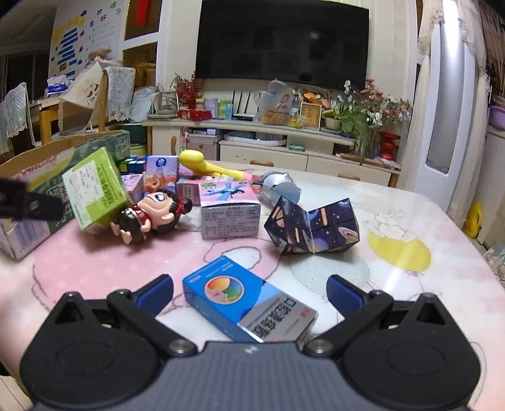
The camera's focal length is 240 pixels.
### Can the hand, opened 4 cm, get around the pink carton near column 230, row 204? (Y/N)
N

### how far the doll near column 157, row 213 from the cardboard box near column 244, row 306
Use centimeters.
15.1 cm

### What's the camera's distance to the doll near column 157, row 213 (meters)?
0.250 m

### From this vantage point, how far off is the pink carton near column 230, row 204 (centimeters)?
25.4 cm

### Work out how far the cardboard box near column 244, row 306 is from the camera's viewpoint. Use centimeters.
16.1 cm

